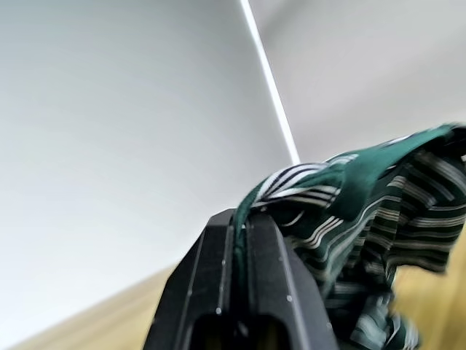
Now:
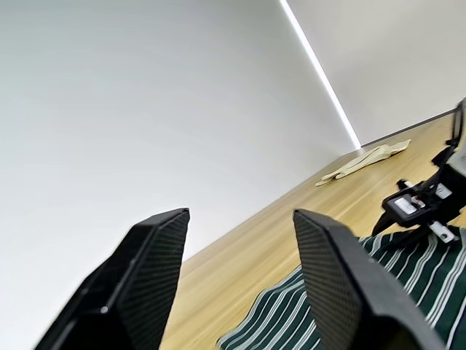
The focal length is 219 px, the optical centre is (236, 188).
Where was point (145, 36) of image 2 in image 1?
[127, 45]
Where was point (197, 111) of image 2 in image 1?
[168, 126]
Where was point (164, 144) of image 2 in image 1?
[127, 152]
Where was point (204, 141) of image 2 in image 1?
[169, 156]
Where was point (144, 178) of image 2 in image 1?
[97, 182]
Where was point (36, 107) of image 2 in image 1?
out of view
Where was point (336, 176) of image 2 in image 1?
hidden
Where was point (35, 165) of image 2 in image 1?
out of view
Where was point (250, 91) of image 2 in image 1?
[222, 118]
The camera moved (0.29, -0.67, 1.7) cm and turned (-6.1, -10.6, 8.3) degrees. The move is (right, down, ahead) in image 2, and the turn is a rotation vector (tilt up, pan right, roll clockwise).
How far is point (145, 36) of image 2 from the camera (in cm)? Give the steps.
Same point in image 1: (127, 45)
Lens distortion: small
Corrected for the turn = (127, 45) rotated by (6.1, 10.6, -8.3) degrees = (148, 38)
Disparity in x = 148 - 145 = 3 px, too small to triangulate
Depth ≈ 69.7 cm
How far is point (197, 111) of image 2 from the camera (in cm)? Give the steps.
Same point in image 1: (168, 126)
Lens distortion: small
Corrected for the turn = (168, 126) rotated by (6.1, 10.6, -8.3) degrees = (199, 111)
Disparity in x = 199 - 197 = 2 px, too small to triangulate
Depth ≈ 74.3 cm
